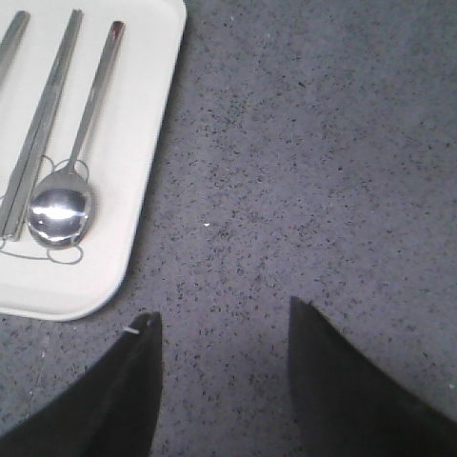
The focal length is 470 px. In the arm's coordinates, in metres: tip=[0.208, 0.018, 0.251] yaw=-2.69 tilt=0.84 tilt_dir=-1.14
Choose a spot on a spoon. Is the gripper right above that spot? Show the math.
Spoon: pixel (62, 209)
Where the gripper would land: (224, 408)
Offset right in the image ≈ -0.097 m
Offset up in the image ≈ 0.112 m
Image right, in the arm's axes = (cos(yaw), sin(yaw)) = (cos(-2.69), sin(-2.69)) = (-0.900, -0.436)
Image up, in the arm's axes = (-sin(yaw), cos(yaw)) = (0.436, -0.900)
Move = offset right × image right + offset up × image up = -0.097 × (-0.900, -0.436) + 0.112 × (0.436, -0.900) = (0.136, -0.059) m
New position = tip + move = (0.208, 0.018) + (0.136, -0.059) = (0.344, -0.041) m
Length of the move = √(0.136² + (-0.059)²) = 0.148 m
Lined up (within 0.02 m)? 0.148 ≥ 0.02, so no
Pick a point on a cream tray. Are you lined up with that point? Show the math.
Cream tray: pixel (123, 206)
Where the gripper would land: (224, 408)
Offset right in the image ≈ -0.062 m
Offset up in the image ≈ 0.118 m
Image right, in the arm's axes = (cos(yaw), sin(yaw)) = (cos(-2.69), sin(-2.69)) = (-0.900, -0.436)
Image up, in the arm's axes = (-sin(yaw), cos(yaw)) = (0.436, -0.900)
Move = offset right × image right + offset up × image up = -0.062 × (-0.900, -0.436) + 0.118 × (0.436, -0.900) = (0.107, -0.079) m
New position = tip + move = (0.208, 0.018) + (0.107, -0.079) = (0.315, -0.061) m
Length of the move = √(0.107² + (-0.079)²) = 0.133 m
Lined up (within 0.02 m)? 0.133 ≥ 0.02, so no
